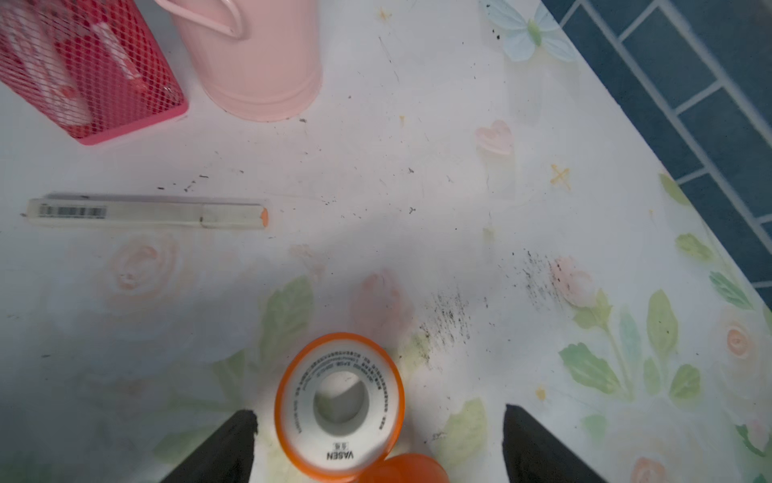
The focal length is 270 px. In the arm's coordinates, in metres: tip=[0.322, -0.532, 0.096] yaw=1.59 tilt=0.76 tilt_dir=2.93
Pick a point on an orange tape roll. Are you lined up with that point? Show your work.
Orange tape roll: at (339, 405)
Where the gripper would land if lowered straight down: (352, 378)
Offset right in the image ≈ -0.007 m
Offset up in the image ≈ -0.014 m
Image right, in the arm's axes = (cos(yaw), sin(yaw)) = (cos(1.59), sin(1.59)) = (-0.019, 1.000)
Image up, in the arm's axes = (-sin(yaw), cos(yaw)) = (-1.000, -0.019)
Move = offset right × image right + offset up × image up = -0.007 × (-0.019, 1.000) + (-0.014) × (-1.000, -0.019) = (0.014, -0.007) m
Goal = tip + move = (0.322, -0.532) + (0.014, -0.007) = (0.336, -0.539) m
Length of the move = √(0.014² + (-0.007)²) = 0.016 m
Lined up (within 0.02 m)? 0.016 < 0.02, so yes
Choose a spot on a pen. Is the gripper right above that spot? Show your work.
Pen: at (146, 213)
Where the gripper would land if lowered straight down: (352, 378)
Offset right in the image ≈ -0.127 m
Offset up in the image ≈ 0.091 m
Image right, in the arm's axes = (cos(yaw), sin(yaw)) = (cos(1.59), sin(1.59)) = (-0.019, 1.000)
Image up, in the arm's axes = (-sin(yaw), cos(yaw)) = (-1.000, -0.019)
Move = offset right × image right + offset up × image up = -0.127 × (-0.019, 1.000) + 0.091 × (-1.000, -0.019) = (-0.089, -0.129) m
Goal = tip + move = (0.322, -0.532) + (-0.089, -0.129) = (0.233, -0.661) m
Length of the move = √((-0.089)² + (-0.129)²) = 0.157 m
Lined up (within 0.02 m)? 0.157 ≥ 0.02, so no
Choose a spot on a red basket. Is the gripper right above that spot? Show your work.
Red basket: at (84, 67)
Where the gripper would land if lowered straight down: (352, 378)
Offset right in the image ≈ -0.147 m
Offset up in the image ≈ 0.151 m
Image right, in the arm's axes = (cos(yaw), sin(yaw)) = (cos(1.59), sin(1.59)) = (-0.019, 1.000)
Image up, in the arm's axes = (-sin(yaw), cos(yaw)) = (-1.000, -0.019)
Move = offset right × image right + offset up × image up = -0.147 × (-0.019, 1.000) + 0.151 × (-1.000, -0.019) = (-0.148, -0.150) m
Goal = tip + move = (0.322, -0.532) + (-0.148, -0.150) = (0.174, -0.682) m
Length of the move = √((-0.148)² + (-0.150)²) = 0.211 m
Lined up (within 0.02 m)? 0.211 ≥ 0.02, so no
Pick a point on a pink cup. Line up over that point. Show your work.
Pink cup: at (254, 63)
Where the gripper would land if lowered straight down: (352, 378)
Offset right in the image ≈ -0.065 m
Offset up in the image ≈ 0.165 m
Image right, in the arm's axes = (cos(yaw), sin(yaw)) = (cos(1.59), sin(1.59)) = (-0.019, 1.000)
Image up, in the arm's axes = (-sin(yaw), cos(yaw)) = (-1.000, -0.019)
Move = offset right × image right + offset up × image up = -0.065 × (-0.019, 1.000) + 0.165 × (-1.000, -0.019) = (-0.164, -0.068) m
Goal = tip + move = (0.322, -0.532) + (-0.164, -0.068) = (0.158, -0.600) m
Length of the move = √((-0.164)² + (-0.068)²) = 0.178 m
Lined up to begin with (within 0.02 m)? 0.178 ≥ 0.02, so no
